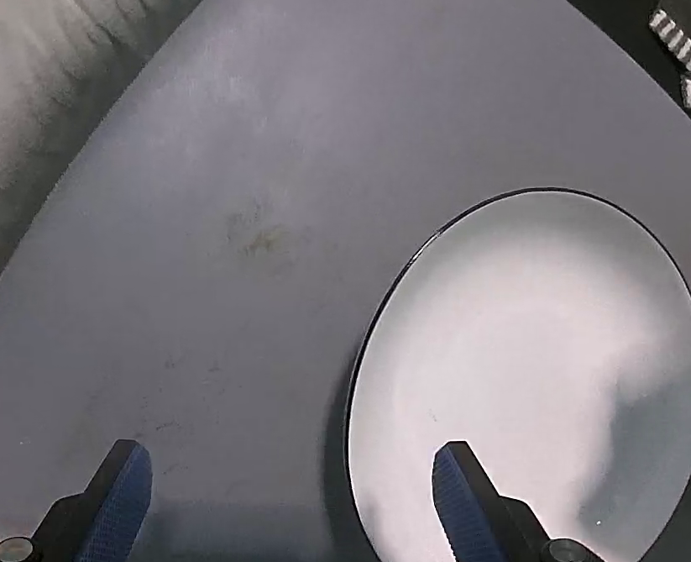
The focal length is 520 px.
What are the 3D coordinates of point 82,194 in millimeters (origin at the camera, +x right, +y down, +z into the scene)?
(-100, -35, 178)

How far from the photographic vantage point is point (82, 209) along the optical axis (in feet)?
0.582

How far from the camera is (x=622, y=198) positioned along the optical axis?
22.9cm

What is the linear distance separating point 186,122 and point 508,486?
198mm

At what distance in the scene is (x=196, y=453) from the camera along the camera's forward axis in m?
0.179

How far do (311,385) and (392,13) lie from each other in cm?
16.6

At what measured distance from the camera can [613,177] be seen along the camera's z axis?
22.9 cm

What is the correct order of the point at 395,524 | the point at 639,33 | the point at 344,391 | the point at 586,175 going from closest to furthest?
the point at 395,524, the point at 344,391, the point at 586,175, the point at 639,33

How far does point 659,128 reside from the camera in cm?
24.1

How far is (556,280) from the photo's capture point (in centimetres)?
20.3

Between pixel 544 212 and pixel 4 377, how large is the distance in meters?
0.219

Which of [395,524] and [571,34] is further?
[571,34]

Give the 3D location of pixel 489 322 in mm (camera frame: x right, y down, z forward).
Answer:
(58, 16, 200)

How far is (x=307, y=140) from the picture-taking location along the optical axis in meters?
0.198

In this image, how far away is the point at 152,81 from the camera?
0.187 metres

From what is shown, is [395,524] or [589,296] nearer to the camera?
[395,524]

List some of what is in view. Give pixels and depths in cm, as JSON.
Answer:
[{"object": "single white plate", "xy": [527, 394], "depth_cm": 20.4}, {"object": "grey bench", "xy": [258, 149], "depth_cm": 19.4}]

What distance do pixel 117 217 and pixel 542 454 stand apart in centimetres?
19.9
